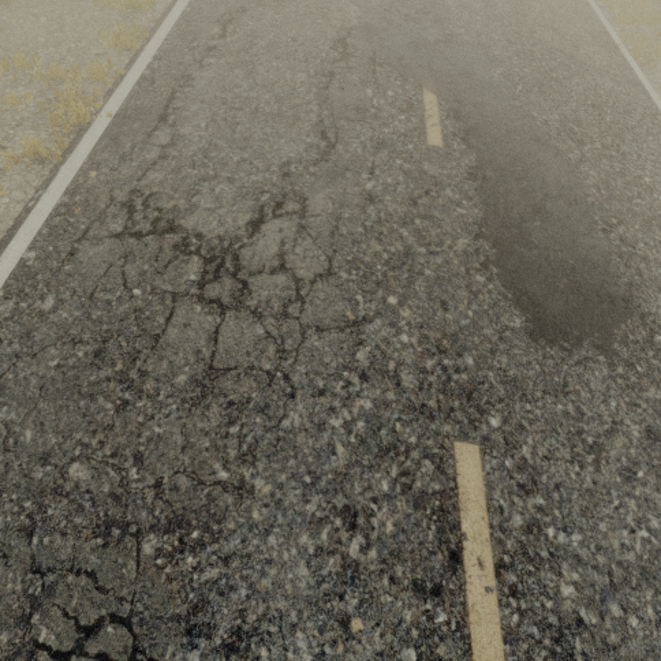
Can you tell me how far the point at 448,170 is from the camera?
4.78m

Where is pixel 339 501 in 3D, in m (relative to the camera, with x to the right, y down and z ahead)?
(0.05, 1.05, 2.68)

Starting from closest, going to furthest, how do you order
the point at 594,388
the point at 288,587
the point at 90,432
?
1. the point at 288,587
2. the point at 90,432
3. the point at 594,388

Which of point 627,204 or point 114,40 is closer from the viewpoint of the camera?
point 627,204

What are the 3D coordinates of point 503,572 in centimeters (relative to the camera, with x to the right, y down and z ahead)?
(100, 141, 261)

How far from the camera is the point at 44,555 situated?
2308 mm

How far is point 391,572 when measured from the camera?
8.25 ft

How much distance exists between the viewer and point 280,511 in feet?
8.53

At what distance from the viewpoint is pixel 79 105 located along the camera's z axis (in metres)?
4.49

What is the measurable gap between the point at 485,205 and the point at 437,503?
308 centimetres

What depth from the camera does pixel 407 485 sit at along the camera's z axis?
9.21 feet

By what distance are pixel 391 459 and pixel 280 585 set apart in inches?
39.3

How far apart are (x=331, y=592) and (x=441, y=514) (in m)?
0.82

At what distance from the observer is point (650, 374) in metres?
3.67

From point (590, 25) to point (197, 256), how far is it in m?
8.84

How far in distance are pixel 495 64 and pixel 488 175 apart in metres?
2.76

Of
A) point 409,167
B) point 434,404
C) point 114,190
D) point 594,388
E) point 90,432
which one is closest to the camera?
point 90,432

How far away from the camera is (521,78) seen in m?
6.32

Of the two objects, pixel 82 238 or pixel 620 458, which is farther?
pixel 82 238

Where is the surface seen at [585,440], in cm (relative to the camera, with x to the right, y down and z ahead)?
(180, 78, 321)

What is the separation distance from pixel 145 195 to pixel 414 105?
3.47 meters

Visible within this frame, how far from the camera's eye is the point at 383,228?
4.11 metres
